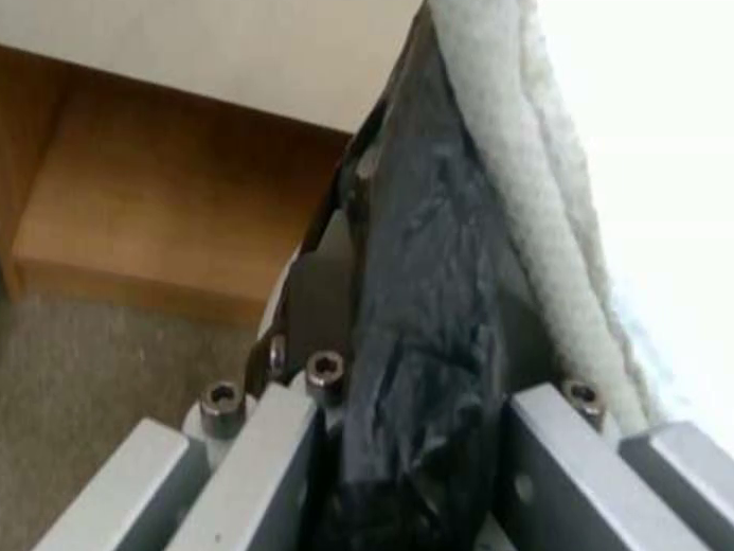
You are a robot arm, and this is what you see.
Q1. In this picture, how far from the camera is the black liner near (424, 309)?
1: 55 millimetres
2: 83 millimetres
3: 192 millimetres
4: 127 millimetres
A1. 2

Q2. Is the spot at (51, 12) less than 800 millimetres away from where the picture was taken?
1: Yes
2: No
A2. 1

Q3. By what amount is the spot at (198, 135) deeper than the spot at (132, 537)?
1: 275 millimetres
2: 550 millimetres
A3. 2

Q4. Find the distance between the spot at (318, 370) and the camera.
1: 94 millimetres
2: 315 millimetres
3: 172 millimetres
4: 577 millimetres
A4. 1

Q5. Tell me which of the spot at (236, 29) and the spot at (602, 431) sits nearer to the lens.
1: the spot at (602, 431)
2: the spot at (236, 29)
A5. 1

Q6. Looking at this photo, what's the depth of the spot at (184, 327)?
1: 342 millimetres
2: 589 millimetres
A6. 2

